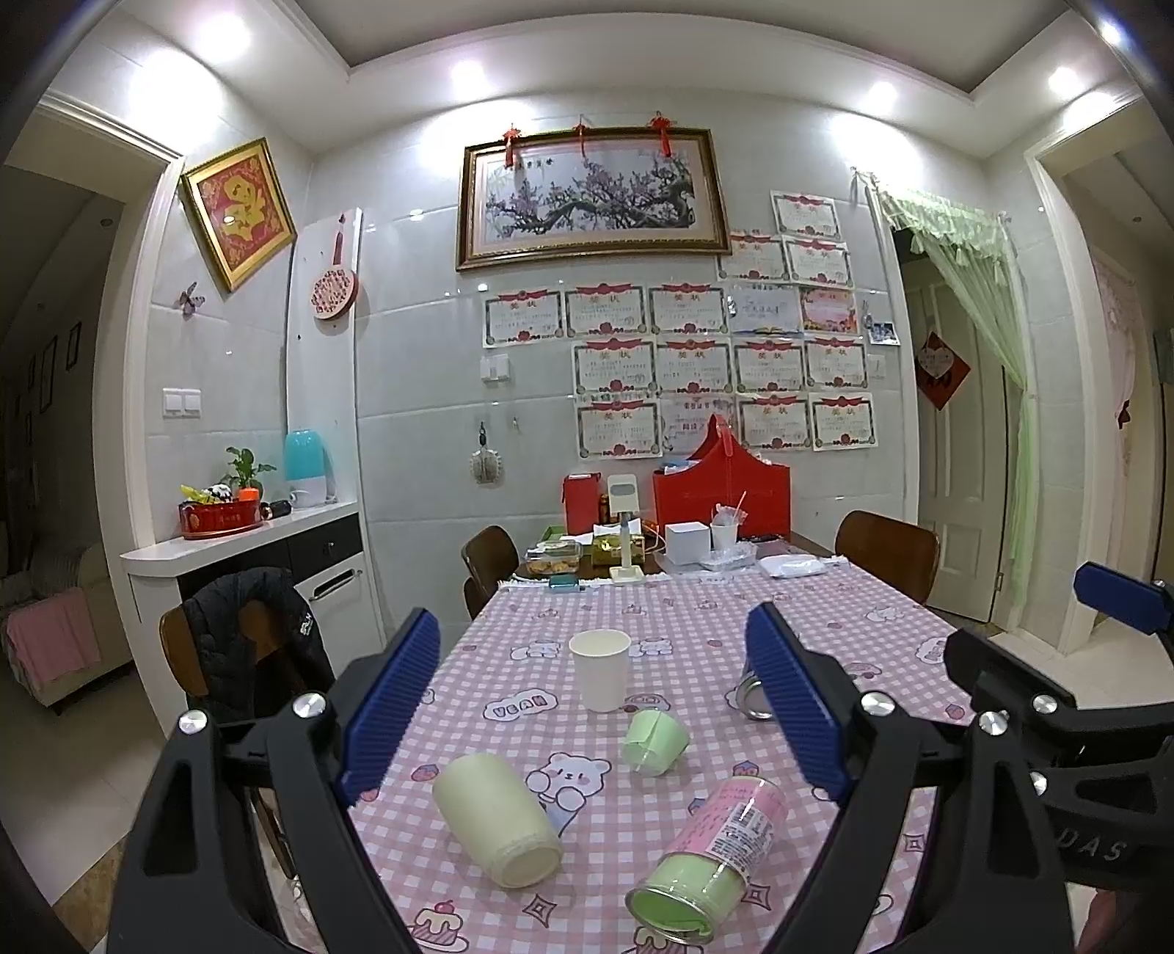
Query: What's the white paper cup located at (596, 650)'s width?
A: 62 mm
B: 39 mm
Result: A
Query: I'd like the distance from the camera to the white paper cup located at (596, 650).
A: 235 mm
B: 511 mm
C: 347 mm
Result: B
